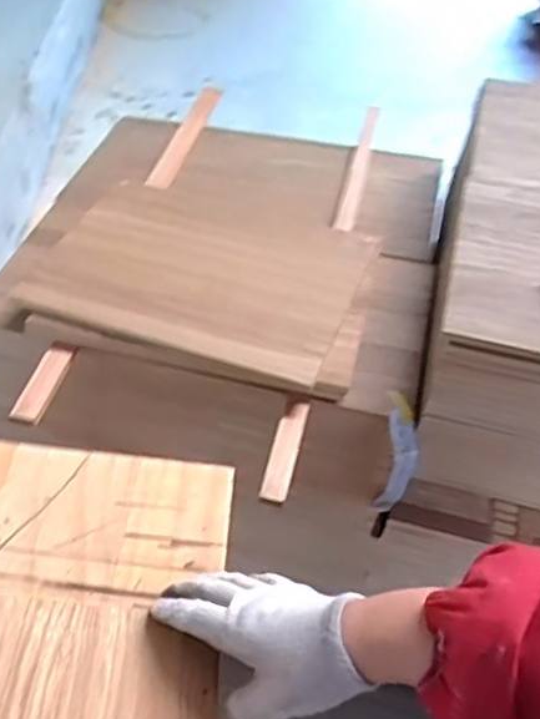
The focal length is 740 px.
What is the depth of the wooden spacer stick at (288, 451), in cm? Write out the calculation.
Edge pixels: (298, 399), (270, 502)
Real size ≈ 12.6 cm
Size in pixels = sqrt((298 - 270)^2 + (502 - 399)^2) = 107 px
Depth = focal length * real size / size in pixels = 740 * 12.6 / 107 = 87.1 cm
